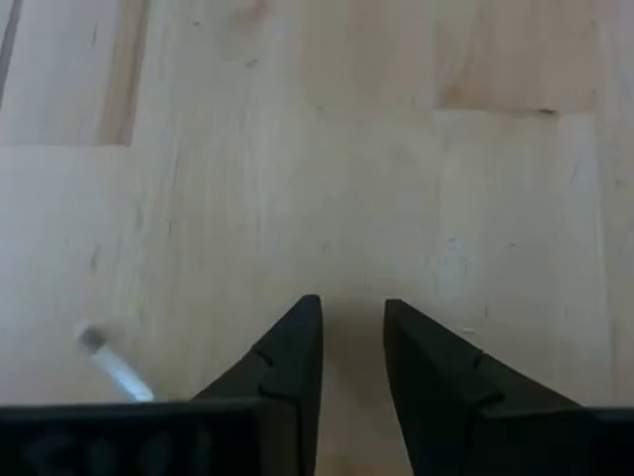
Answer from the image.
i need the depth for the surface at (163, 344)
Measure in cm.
11.1
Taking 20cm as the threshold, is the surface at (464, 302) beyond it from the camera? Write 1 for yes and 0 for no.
0
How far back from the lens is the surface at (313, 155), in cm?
11.8
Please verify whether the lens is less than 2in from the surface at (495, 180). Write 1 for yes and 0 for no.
0
